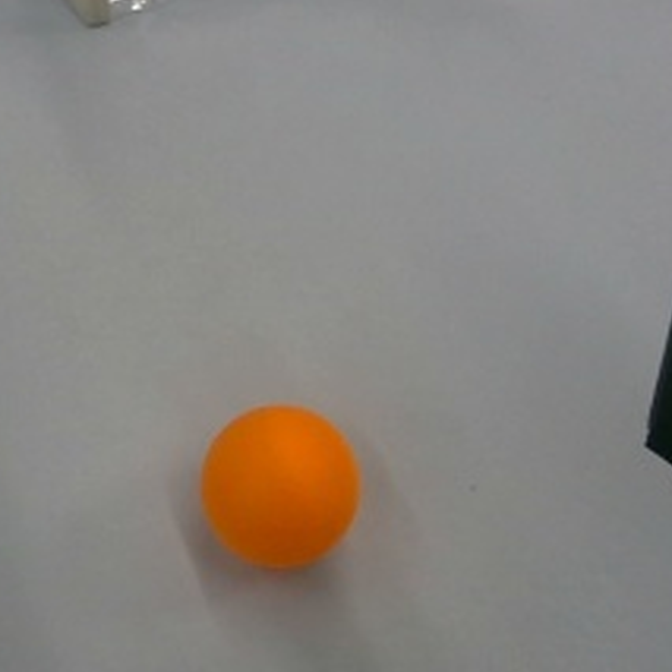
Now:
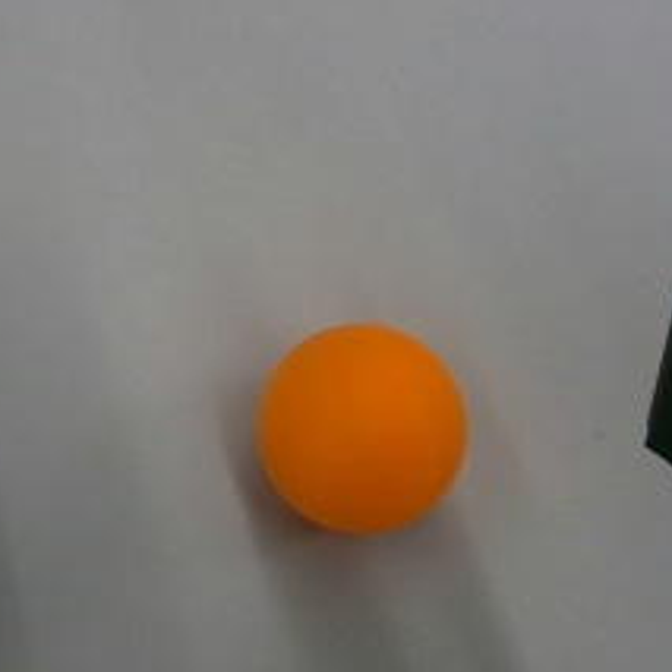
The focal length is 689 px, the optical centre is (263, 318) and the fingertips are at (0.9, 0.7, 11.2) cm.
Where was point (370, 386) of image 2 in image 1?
[283, 442]
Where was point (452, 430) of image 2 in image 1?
[352, 482]
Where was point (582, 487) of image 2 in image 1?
[464, 530]
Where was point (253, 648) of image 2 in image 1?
out of view
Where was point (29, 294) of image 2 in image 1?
[7, 406]
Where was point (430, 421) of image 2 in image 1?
[329, 467]
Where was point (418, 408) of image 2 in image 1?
[319, 457]
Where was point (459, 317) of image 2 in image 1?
[358, 404]
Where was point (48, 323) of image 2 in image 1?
[23, 428]
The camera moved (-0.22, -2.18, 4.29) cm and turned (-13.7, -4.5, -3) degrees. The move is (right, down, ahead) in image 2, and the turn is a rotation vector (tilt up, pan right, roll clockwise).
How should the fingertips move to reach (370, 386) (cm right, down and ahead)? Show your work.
In image 1: (283, 442)
Lens distortion: small
With the camera's turn undone = (283, 442) rotated by (13.7, 4.5, 3) degrees = (335, 278)
Shift in y = 278 - 386 = -108 px
Pixels from centre = 278 - 318 = -40 px
Depth = (focal length * move down - pixels from centre * move ahead) / shift = (689 * (-2.18) - (-40) * 4.29) / (-108) = (-1502.02 - (-171.6)) / (-108) = -1330.42 / (-108) = 12.3 cm
Right of the camera = (x - centre x) * depth / focal length = (370 - 263) * 12.3 / 689 = 1.9 cm
Down from the camera = (y - centre y) * depth / focal length = (386 - 318) * 12.3 / 689 = 1.2 cm
From the fingertips = (right, down, depth) - fingertips = (1.9, 1.2, 12.3) - (0.9, 0.7, 11.2) = (1.0, 0.5, 1.1) cm
Is that point where the fingertips would close? maybe
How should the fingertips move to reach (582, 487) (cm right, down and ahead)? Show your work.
In image 1: (464, 530)
Lens distortion: small
With the camera's turn undone = (464, 530) rotated by (13.7, 4.5, 3) degrees = (507, 373)
Shift in y = 373 - 487 = -114 px
Pixels from centre = 373 - 318 = 55 px
Depth = (focal length * move down - pixels from centre * move ahead) / shift = (689 * (-2.18) - 55 * 4.29) / (-114) = (-1502.02 - 235.95) / (-114) = -1737.97 / (-114) = 15.2 cm
Right of the camera = (x - centre x) * depth / focal length = (582 - 263) * 15.2 / 689 = 7.0 cm
Down from the camera = (y - centre y) * depth / focal length = (487 - 318) * 15.2 / 689 = 3.7 cm
From the fingertips = (right, down, depth) - fingertips = (7.0, 3.7, 15.2) - (0.9, 0.7, 11.2) = (6.1, 3.0, 4.0) cm
Is that point where the fingertips would close? no
